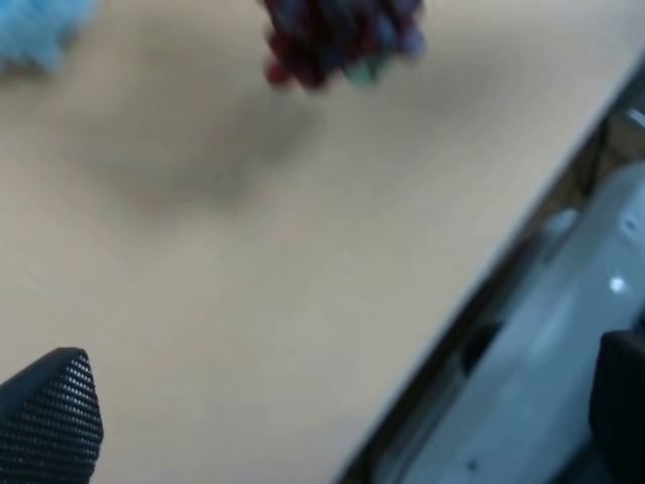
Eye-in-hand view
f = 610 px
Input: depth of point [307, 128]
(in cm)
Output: 44.3 centimeters
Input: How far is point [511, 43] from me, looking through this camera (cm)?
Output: 47.0 centimeters
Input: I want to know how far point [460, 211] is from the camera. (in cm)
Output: 43.3 centimeters
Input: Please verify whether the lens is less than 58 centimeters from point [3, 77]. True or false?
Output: true
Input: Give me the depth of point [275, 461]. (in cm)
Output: 38.2 centimeters
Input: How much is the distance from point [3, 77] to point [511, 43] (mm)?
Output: 372 millimeters
